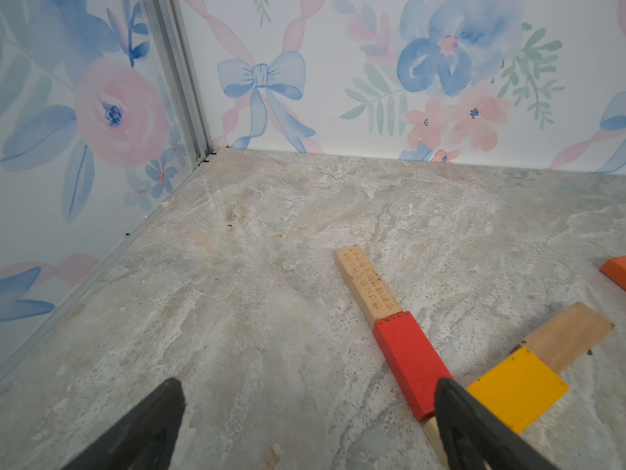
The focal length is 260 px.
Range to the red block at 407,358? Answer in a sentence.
The red block at 407,358 has a depth from the camera of 0.172 meters.
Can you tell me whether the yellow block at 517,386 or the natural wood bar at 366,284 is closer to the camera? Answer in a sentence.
Between the yellow block at 517,386 and the natural wood bar at 366,284, the one more in the foreground is the yellow block.
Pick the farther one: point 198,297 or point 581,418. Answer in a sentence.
Of the two, point 198,297 and point 581,418, the farther is point 198,297.
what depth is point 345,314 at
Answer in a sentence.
Point 345,314 sits 0.214 meters from the camera.
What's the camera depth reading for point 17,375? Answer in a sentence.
In this image, the depth of point 17,375 is roughly 0.181 meters.
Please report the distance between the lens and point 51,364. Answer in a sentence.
The depth of point 51,364 is 0.187 meters.
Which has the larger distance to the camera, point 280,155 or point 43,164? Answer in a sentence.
Checking point 280,155 against point 43,164, the farther from the camera turns out to be point 280,155.
